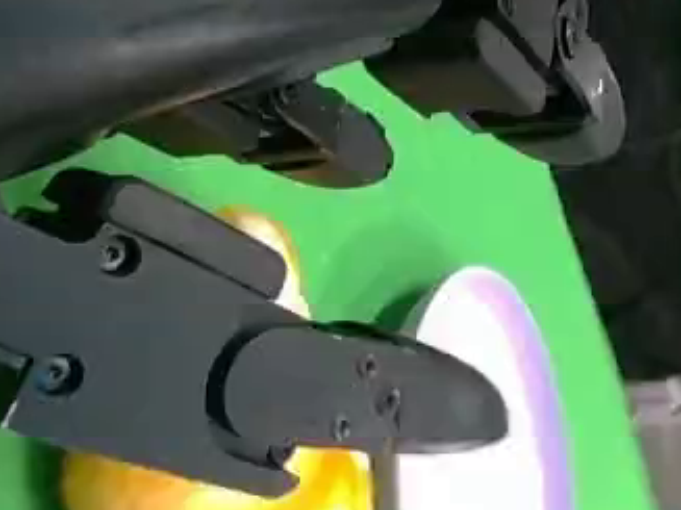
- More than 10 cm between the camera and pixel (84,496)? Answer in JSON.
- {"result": true}
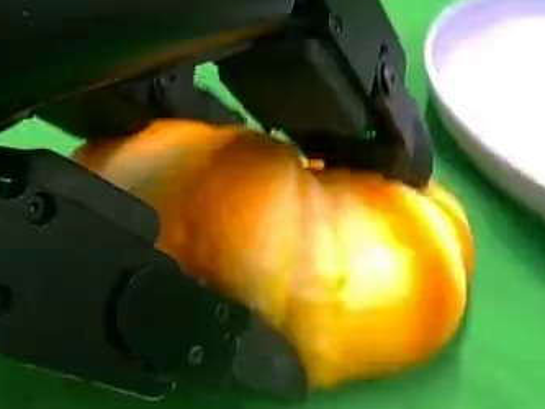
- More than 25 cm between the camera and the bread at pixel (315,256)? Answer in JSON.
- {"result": false}
